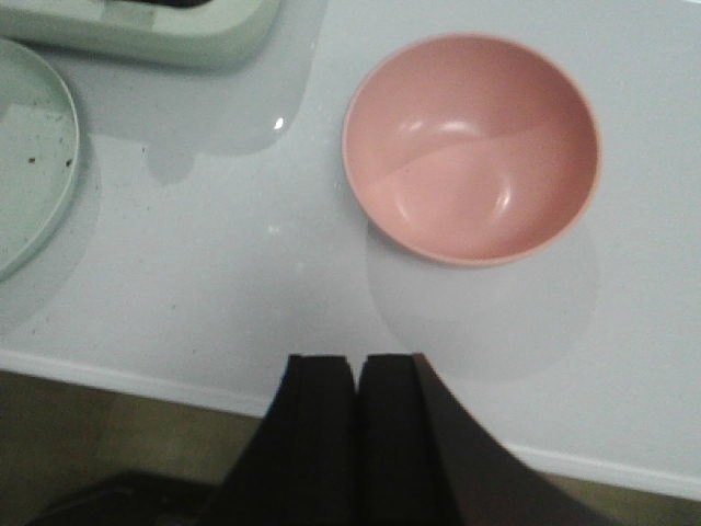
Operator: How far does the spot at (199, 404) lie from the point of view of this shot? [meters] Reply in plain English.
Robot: The spot at (199, 404) appears at a camera distance of 0.305 meters.
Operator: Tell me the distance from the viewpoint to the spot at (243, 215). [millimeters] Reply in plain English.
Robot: Relative to the camera, the spot at (243, 215) sits at a depth of 344 millimeters.
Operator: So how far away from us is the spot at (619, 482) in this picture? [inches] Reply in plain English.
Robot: From where the picture was taken, the spot at (619, 482) is about 11.3 inches away.
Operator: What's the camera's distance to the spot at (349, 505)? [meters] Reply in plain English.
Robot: The distance from the camera to the spot at (349, 505) is 0.071 meters.
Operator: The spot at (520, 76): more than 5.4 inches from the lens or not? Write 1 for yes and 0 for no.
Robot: 1
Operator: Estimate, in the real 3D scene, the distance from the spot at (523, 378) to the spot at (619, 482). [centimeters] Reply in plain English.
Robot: The direct distance between the spot at (523, 378) and the spot at (619, 482) works out to 7.0 centimeters.
